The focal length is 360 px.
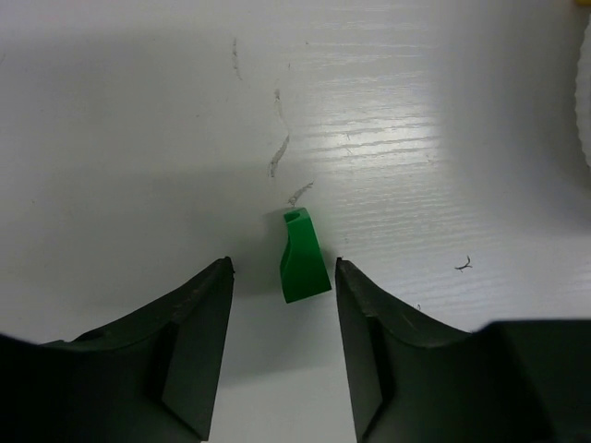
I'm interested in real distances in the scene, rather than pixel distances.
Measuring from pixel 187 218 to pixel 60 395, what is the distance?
102mm

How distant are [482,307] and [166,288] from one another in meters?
0.144

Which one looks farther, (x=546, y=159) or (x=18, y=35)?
(x=546, y=159)

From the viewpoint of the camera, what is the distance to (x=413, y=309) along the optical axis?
91mm

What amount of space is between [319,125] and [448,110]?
5.3 cm

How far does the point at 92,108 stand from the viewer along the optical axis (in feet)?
0.430

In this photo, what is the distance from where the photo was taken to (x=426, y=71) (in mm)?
140

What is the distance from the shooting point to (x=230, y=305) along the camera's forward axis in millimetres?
145

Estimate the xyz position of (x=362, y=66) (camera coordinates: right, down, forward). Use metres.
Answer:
(0.024, -0.059, 0.137)

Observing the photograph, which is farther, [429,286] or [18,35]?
[429,286]

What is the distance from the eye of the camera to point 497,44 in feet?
0.461

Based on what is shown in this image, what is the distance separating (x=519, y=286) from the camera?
6.65 inches

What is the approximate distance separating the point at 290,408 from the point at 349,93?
14.5cm

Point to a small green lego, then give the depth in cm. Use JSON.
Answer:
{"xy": [303, 259], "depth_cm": 13.9}

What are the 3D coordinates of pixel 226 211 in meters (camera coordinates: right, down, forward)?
(-0.029, -0.004, 0.146)

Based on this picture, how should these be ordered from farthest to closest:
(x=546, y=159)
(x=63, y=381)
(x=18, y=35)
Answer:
(x=546, y=159)
(x=18, y=35)
(x=63, y=381)

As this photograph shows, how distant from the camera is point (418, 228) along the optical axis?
0.156 metres

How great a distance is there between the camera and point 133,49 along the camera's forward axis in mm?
128
